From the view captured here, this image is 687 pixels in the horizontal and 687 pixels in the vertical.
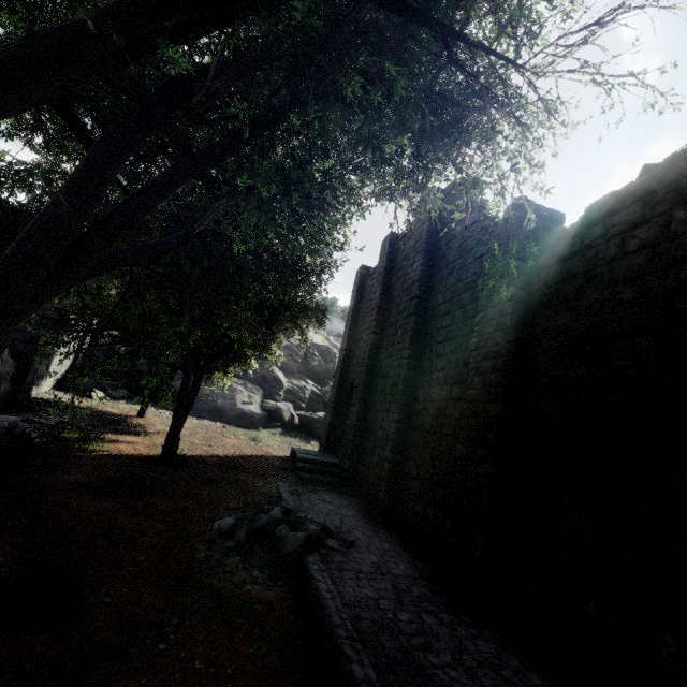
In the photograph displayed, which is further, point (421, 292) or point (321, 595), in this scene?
point (421, 292)

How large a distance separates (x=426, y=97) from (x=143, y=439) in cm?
1622

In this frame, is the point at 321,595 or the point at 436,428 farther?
the point at 436,428

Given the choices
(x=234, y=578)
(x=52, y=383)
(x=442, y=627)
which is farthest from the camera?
(x=52, y=383)

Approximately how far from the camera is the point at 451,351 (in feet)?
34.0

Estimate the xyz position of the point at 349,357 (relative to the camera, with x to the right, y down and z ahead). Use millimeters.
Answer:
(368, 904, 21422)

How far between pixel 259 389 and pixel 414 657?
25598 millimetres

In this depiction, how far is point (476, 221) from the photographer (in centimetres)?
1089

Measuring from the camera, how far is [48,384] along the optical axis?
1961cm

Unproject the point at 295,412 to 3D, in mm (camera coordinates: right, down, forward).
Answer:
(-4294, 6223, 30875)

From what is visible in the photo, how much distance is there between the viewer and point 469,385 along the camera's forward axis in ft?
27.8

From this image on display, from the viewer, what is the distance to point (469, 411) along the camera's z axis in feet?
26.8

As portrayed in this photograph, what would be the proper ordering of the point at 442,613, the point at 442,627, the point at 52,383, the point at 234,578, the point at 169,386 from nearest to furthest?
the point at 442,627
the point at 442,613
the point at 234,578
the point at 52,383
the point at 169,386

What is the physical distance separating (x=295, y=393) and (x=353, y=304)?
1339 centimetres

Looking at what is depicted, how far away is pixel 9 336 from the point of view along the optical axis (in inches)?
111

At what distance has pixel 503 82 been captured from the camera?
3.35m

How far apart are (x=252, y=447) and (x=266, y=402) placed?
31.7ft

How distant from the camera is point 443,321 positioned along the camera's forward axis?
1125 centimetres

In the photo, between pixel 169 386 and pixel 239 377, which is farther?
pixel 239 377

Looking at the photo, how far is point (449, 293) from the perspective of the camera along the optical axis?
1138 cm

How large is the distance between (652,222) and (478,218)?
5.79 metres

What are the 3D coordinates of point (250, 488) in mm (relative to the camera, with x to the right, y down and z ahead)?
(-3254, 5098, 12039)

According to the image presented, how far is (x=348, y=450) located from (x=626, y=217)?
13.0 m
